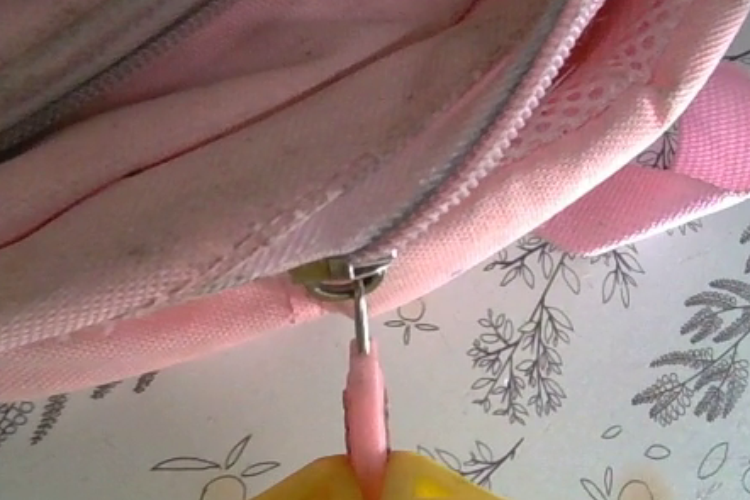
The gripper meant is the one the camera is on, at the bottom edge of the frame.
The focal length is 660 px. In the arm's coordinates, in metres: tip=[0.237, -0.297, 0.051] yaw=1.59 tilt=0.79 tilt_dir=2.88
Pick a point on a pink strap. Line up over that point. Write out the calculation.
Pink strap: at (669, 205)
Spot straight below the gripper: (325, 486)
Error right in the picture ≈ 0.068 m
Error up in the picture ≈ 0.055 m
Picture right, in the arm's axes = (cos(yaw), sin(yaw)) = (cos(1.59), sin(1.59)) = (-0.019, 1.000)
Picture up, in the arm's axes = (-sin(yaw), cos(yaw)) = (-1.000, -0.019)
Move = error right * picture right + error up * picture up = 0.068 * (-0.019, 1.000) + 0.055 * (-1.000, -0.019) = (-0.056, 0.067) m
Goal = tip + move = (0.237, -0.297) + (-0.056, 0.067) = (0.181, -0.230) m
Length of the move = sqrt((-0.056)^2 + 0.067^2) = 0.087 m
Lined up before the move (within 0.02 m)? 0.087 >= 0.02, so no
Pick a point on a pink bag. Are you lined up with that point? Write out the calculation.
Pink bag: at (133, 82)
Spot straight below the gripper: (325, 486)
Error right in the picture ≈ -0.041 m
Error up in the picture ≈ 0.072 m
Picture right, in the arm's axes = (cos(yaw), sin(yaw)) = (cos(1.59), sin(1.59)) = (-0.019, 1.000)
Picture up, in the arm's axes = (-sin(yaw), cos(yaw)) = (-1.000, -0.019)
Move = error right * picture right + error up * picture up = -0.041 * (-0.019, 1.000) + 0.072 * (-1.000, -0.019) = (-0.071, -0.042) m
Goal = tip + move = (0.237, -0.297) + (-0.071, -0.042) = (0.166, -0.339) m
Length of the move = sqrt((-0.071)^2 + (-0.042)^2) = 0.082 m
Lined up (within 0.02 m)? 0.082 >= 0.02, so no
